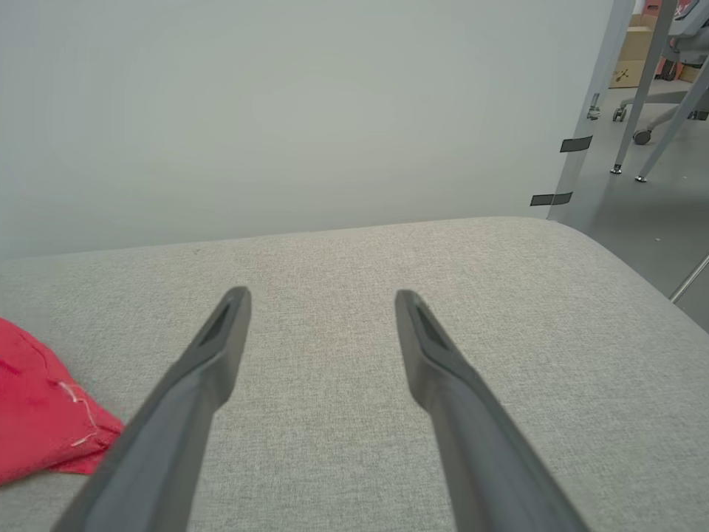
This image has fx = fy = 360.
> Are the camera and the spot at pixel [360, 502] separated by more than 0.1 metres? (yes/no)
yes
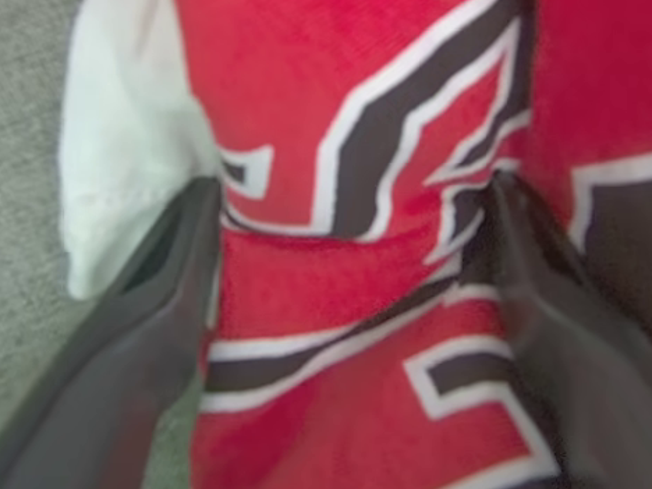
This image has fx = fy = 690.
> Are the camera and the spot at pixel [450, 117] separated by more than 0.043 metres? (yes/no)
yes
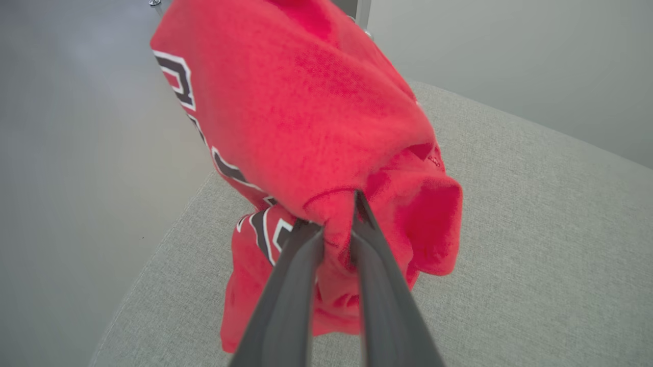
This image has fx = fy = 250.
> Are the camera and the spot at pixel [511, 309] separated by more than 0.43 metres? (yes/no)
no
